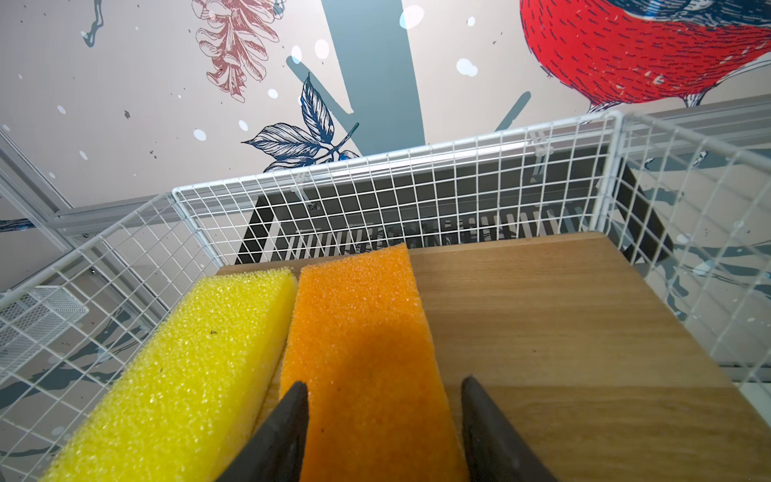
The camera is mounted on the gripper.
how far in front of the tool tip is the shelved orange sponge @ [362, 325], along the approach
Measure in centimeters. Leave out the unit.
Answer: 3.3
